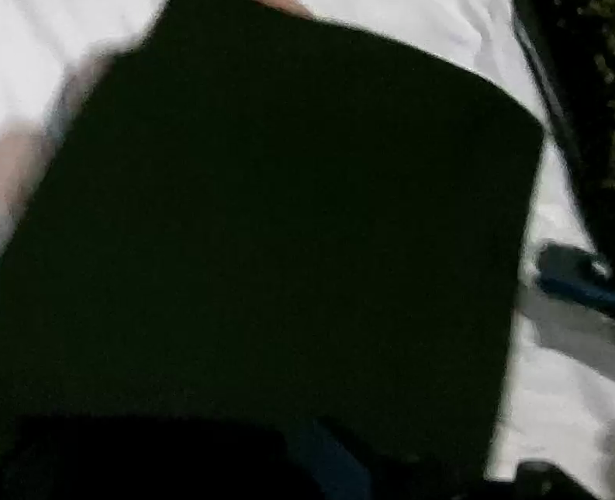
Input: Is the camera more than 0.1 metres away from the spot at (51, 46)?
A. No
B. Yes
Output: B
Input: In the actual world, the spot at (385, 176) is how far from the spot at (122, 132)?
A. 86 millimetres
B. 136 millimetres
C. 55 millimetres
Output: B
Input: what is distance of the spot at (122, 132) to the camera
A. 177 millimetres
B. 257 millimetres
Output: B
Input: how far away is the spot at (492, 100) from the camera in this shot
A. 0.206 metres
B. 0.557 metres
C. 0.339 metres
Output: C
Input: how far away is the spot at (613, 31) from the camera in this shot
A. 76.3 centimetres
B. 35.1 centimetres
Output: B
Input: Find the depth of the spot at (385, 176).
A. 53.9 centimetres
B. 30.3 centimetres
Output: B
